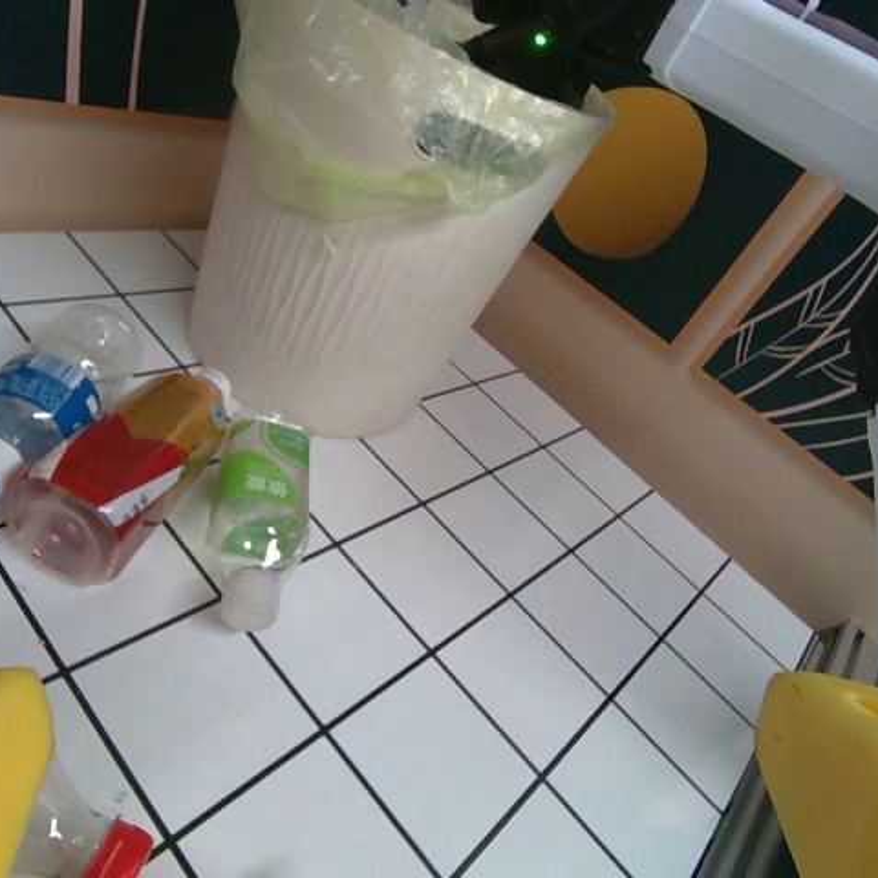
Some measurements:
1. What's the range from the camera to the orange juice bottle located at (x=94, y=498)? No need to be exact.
about 37 cm
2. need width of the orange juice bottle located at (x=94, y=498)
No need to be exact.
about 6 cm
